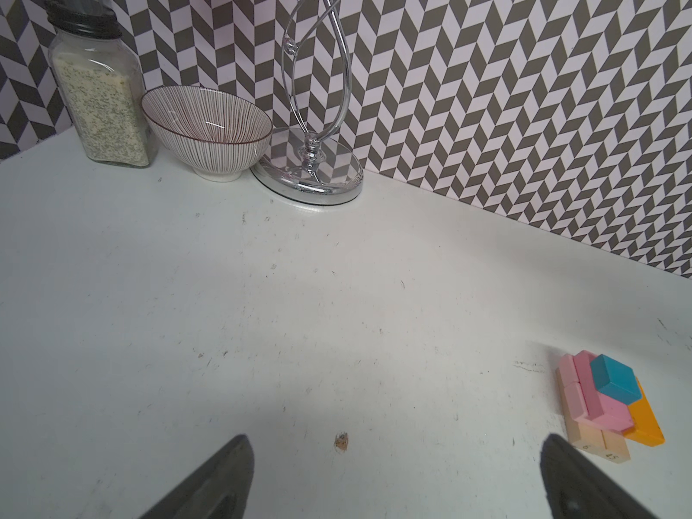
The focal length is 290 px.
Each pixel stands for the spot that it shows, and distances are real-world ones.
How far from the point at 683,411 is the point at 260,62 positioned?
0.67 metres

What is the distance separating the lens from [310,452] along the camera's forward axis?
0.612ft

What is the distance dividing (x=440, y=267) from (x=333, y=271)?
13.5 centimetres

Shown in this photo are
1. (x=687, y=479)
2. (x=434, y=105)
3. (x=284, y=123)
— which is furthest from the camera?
(x=284, y=123)

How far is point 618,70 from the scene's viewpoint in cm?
35.8

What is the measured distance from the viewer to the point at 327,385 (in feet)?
0.72

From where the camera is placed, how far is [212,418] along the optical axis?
192 mm

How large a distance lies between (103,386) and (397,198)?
363 mm

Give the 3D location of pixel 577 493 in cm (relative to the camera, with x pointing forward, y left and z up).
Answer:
(5.7, -5.4, -5.1)

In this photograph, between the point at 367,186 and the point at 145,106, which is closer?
the point at 145,106

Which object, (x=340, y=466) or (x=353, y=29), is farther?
(x=353, y=29)

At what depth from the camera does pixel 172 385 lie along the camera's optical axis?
203 millimetres

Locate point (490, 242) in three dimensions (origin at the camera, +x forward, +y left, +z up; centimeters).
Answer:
(41.0, -21.8, 2.4)

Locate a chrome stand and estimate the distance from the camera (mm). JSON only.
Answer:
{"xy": [307, 175], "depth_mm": 372}

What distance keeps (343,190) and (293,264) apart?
12.9cm

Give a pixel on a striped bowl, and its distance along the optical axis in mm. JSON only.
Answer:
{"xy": [209, 130], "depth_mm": 385}

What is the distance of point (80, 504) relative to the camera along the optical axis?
15.8 cm

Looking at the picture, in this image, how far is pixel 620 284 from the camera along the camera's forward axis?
42.3 cm

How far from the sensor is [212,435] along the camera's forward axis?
0.19m

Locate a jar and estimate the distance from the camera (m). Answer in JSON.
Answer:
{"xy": [100, 98], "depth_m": 0.300}
